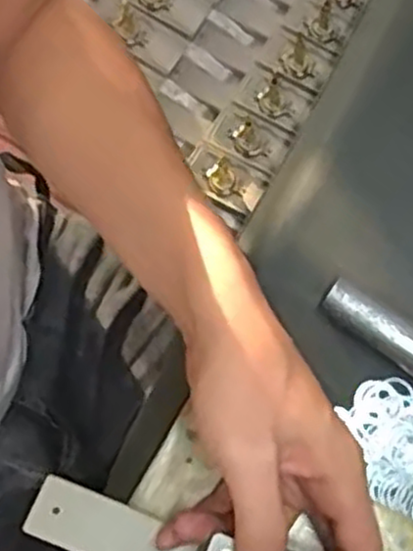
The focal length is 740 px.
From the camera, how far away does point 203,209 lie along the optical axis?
36.8cm

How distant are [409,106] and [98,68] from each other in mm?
206

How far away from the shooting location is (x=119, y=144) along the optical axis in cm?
40.0

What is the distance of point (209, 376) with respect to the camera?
32.5cm

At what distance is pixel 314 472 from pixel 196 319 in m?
0.09

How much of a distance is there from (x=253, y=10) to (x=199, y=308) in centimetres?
52.5

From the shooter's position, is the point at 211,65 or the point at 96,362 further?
the point at 211,65

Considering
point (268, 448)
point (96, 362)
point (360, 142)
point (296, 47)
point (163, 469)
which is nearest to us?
point (268, 448)

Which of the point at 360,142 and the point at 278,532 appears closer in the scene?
the point at 278,532

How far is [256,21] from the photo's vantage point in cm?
77.5

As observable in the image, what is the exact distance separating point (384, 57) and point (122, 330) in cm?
26.5

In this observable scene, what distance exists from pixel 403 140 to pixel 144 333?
0.740 feet

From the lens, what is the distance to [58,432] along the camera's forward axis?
52.4 cm

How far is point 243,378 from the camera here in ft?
1.04

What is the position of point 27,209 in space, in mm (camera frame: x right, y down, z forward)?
(-133, -50, 583)

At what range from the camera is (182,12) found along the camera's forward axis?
76.1 centimetres

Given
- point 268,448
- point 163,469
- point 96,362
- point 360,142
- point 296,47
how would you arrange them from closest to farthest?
point 268,448 < point 163,469 < point 360,142 < point 96,362 < point 296,47

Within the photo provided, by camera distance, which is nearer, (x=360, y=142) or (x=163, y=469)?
(x=163, y=469)

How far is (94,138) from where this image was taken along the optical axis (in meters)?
0.41

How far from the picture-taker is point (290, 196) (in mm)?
462

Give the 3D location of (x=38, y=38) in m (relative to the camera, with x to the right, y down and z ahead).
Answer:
(-0.090, -0.129, 0.421)

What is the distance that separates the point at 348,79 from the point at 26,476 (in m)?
0.34

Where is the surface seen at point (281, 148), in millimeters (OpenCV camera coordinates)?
(71, -119, 692)
